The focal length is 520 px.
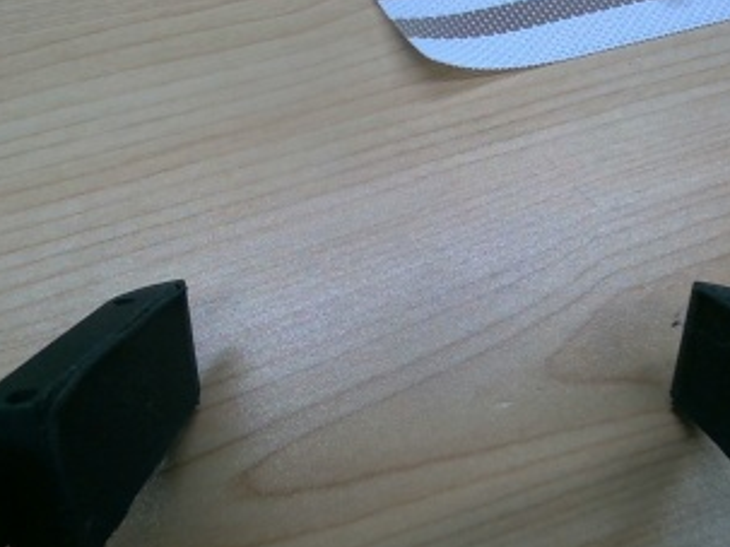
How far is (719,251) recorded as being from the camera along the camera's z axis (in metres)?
0.11

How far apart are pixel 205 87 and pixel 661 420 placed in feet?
0.42

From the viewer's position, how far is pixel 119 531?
0.294 ft

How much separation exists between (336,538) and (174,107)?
0.350 feet

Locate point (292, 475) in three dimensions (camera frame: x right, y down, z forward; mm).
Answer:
(-13, 36, 93)

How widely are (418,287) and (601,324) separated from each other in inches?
1.48

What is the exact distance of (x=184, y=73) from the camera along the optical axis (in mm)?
138

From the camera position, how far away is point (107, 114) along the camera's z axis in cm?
13.3

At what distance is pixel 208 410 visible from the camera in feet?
0.32

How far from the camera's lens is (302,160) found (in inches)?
4.90

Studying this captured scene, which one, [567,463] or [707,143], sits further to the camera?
[707,143]

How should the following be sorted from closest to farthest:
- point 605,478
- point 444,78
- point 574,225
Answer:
point 605,478 → point 574,225 → point 444,78

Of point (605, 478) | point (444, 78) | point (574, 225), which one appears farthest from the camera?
point (444, 78)

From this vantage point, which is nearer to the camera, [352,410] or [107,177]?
[352,410]

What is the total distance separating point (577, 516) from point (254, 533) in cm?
5.5

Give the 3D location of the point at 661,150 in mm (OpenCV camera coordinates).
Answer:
(72, -30, 123)

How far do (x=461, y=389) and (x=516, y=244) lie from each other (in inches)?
1.36

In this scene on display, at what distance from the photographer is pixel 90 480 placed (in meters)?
0.06

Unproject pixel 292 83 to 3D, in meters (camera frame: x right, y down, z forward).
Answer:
(-0.018, -0.049, 0.136)

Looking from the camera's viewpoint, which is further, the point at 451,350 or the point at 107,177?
the point at 107,177

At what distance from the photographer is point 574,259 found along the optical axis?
11.1 cm

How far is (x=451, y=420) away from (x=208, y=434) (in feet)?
0.15

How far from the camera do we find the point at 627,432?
0.09 meters
